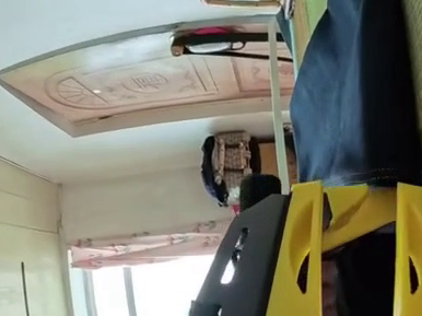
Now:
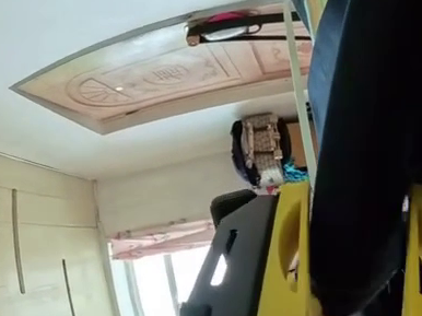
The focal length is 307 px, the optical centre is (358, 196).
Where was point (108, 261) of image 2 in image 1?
[67, 269]
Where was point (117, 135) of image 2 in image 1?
[88, 139]
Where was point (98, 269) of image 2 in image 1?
[57, 276]
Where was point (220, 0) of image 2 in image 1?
[208, 14]
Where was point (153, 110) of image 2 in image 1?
[127, 118]
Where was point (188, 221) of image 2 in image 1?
[150, 234]
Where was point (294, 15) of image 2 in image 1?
[278, 36]
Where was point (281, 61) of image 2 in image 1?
[259, 80]
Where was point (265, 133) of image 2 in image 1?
[236, 151]
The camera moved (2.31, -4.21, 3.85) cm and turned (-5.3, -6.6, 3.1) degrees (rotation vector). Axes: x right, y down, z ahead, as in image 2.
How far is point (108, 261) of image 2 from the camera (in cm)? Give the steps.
Match in image 1: (67, 269)
Lens distortion: too large to triangulate
Estimated depth ≈ 371.7 cm
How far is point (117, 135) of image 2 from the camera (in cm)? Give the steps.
Match in image 1: (88, 139)
Lens distortion: too large to triangulate
Estimated depth ≈ 265.8 cm
